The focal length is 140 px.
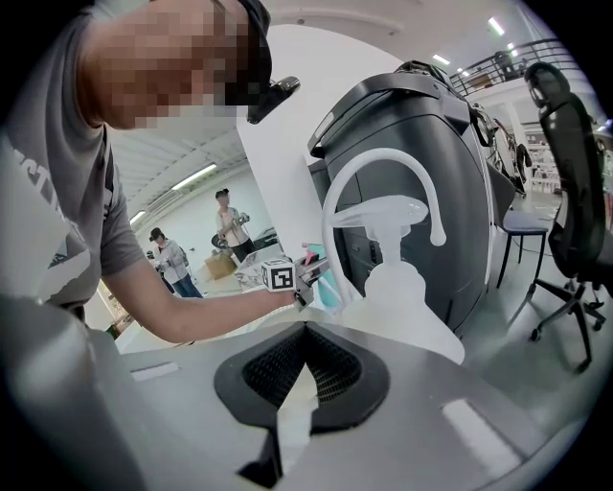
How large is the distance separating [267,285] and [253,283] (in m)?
0.78

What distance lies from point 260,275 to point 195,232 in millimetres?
4009

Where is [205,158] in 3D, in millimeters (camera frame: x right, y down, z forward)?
(-2166, -1902, 2452)

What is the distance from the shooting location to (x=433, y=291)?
0.31 metres

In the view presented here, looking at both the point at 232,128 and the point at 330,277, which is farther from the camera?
the point at 232,128

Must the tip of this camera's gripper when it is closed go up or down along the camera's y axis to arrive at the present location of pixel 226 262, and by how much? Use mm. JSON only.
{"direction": "down", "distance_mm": 339}

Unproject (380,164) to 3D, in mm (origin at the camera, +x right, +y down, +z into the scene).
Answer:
(191, -215, 322)

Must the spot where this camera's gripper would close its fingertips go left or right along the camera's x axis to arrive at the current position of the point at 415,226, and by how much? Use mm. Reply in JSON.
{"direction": "right", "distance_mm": 277}

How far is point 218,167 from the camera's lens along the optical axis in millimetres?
3065

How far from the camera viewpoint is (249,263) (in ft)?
4.05

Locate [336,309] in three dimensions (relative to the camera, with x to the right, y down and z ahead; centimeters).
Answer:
(9.1, 18.8, 41.9)

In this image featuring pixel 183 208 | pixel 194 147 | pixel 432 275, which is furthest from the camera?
pixel 183 208

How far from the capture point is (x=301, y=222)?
652 mm

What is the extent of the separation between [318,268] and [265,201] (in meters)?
0.41

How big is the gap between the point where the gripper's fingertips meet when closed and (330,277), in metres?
0.32

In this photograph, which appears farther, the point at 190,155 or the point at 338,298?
the point at 190,155

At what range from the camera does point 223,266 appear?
3.51 metres

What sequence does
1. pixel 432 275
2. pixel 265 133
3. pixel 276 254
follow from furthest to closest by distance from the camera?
1. pixel 276 254
2. pixel 265 133
3. pixel 432 275

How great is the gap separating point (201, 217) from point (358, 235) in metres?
4.50

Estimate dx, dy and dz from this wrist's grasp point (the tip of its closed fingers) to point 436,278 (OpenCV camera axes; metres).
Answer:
(0.340, 0.027, 0.191)

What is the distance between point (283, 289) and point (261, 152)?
56.8cm

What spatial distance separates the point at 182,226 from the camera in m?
3.54

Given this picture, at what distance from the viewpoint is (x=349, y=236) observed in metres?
0.62

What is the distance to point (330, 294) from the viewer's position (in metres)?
0.41

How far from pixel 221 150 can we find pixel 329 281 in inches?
136.24

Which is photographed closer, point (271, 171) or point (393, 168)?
point (393, 168)

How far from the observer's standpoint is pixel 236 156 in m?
2.98
